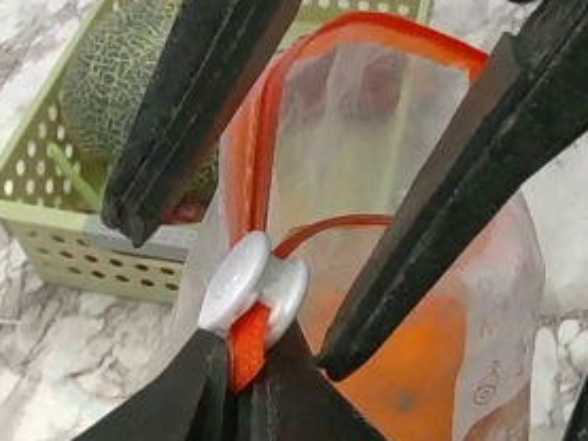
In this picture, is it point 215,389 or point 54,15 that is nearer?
point 215,389

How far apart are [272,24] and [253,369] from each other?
45 millimetres

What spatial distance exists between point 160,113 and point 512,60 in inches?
1.86

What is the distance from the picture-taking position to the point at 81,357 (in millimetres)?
456

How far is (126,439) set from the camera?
0.08 m

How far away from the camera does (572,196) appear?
0.51m

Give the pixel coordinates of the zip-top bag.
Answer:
[378,153]

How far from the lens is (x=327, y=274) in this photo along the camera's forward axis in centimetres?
16.1

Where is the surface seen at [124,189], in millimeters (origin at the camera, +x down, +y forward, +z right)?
(-4, 114, -23)

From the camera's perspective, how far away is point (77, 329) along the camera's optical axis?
468 millimetres

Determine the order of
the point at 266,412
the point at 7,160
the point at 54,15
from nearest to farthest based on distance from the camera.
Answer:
the point at 266,412 < the point at 7,160 < the point at 54,15

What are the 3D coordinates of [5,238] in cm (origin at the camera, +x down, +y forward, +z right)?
(1.1, 51.4, -17.9)

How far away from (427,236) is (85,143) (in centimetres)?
37.7

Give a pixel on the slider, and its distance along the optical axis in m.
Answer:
(255, 295), 0.116 m

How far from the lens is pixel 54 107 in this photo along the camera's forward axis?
483mm

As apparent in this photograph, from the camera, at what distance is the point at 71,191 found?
50.8 centimetres

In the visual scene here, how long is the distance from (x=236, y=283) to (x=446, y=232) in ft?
0.10

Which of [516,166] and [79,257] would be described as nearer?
[516,166]

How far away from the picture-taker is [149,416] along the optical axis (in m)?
0.09
